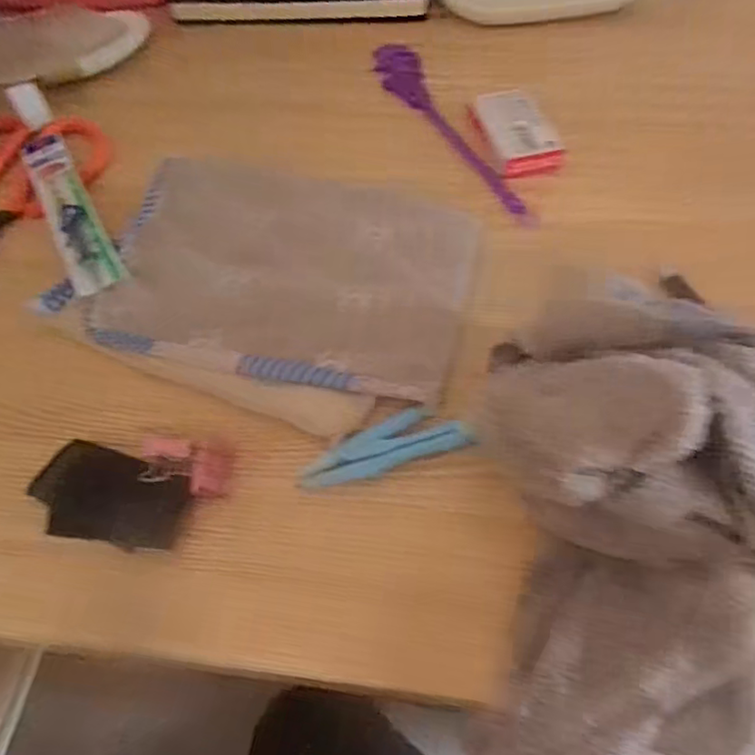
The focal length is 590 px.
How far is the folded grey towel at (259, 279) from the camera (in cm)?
30.9
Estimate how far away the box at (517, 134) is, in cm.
36.9
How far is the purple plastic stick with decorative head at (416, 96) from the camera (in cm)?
38.1
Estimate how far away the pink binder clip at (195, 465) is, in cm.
25.5
